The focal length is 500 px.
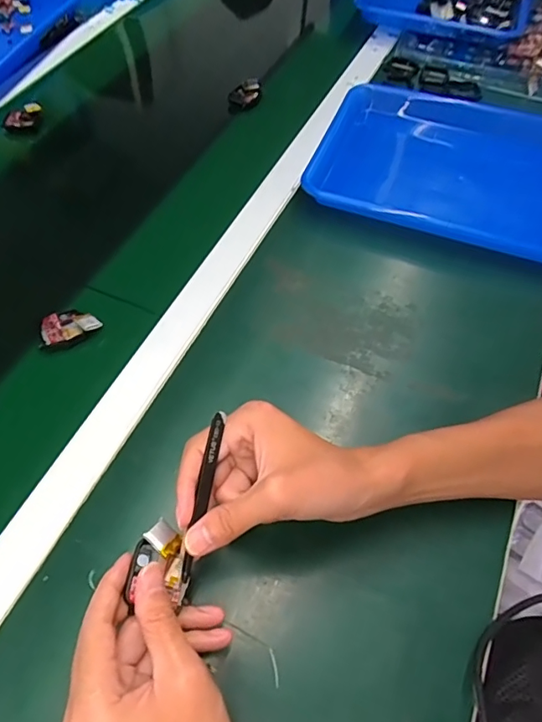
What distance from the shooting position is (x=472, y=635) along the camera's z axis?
13.58 inches

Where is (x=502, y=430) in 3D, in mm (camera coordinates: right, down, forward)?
(160, 51, 369)

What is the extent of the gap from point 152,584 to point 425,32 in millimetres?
861

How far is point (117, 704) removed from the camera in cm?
23.4

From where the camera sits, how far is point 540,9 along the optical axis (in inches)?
34.42

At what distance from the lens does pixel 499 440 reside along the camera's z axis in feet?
1.195

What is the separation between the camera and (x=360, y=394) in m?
0.450

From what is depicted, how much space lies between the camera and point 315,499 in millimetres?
298

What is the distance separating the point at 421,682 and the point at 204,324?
328 millimetres

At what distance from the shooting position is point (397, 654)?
0.331 m

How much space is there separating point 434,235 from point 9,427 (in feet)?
1.562

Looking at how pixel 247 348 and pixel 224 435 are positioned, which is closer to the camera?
pixel 224 435

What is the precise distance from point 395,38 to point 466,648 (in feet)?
2.705

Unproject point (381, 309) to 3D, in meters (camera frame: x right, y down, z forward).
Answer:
(0.106, -0.048, 0.511)

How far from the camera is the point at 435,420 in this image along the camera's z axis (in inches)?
17.61

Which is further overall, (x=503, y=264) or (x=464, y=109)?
(x=464, y=109)

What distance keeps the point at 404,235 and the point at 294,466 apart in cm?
36.0

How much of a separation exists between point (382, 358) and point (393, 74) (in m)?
0.501

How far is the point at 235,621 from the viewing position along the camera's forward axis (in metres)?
0.333

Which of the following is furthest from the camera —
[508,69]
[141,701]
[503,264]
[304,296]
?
[508,69]

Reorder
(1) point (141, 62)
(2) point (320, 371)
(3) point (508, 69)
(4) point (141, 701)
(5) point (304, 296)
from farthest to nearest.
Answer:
(1) point (141, 62) → (3) point (508, 69) → (5) point (304, 296) → (2) point (320, 371) → (4) point (141, 701)

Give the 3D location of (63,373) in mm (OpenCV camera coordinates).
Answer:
(-197, 12, 458)

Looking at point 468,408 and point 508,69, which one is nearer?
point 468,408
